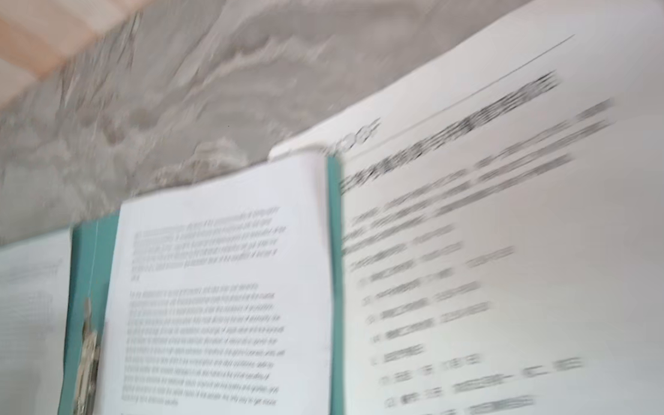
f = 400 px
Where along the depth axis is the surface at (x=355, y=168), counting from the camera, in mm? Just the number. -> 244
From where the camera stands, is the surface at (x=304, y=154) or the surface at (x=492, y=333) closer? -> surface at (x=492, y=333)
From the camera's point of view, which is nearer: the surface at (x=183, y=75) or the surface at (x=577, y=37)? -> surface at (x=577, y=37)
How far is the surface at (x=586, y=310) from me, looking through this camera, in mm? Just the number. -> 172
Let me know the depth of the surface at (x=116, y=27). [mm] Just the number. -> 448
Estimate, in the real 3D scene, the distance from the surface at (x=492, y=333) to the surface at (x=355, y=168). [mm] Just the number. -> 113
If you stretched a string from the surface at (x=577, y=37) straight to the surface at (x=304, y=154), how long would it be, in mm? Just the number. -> 153
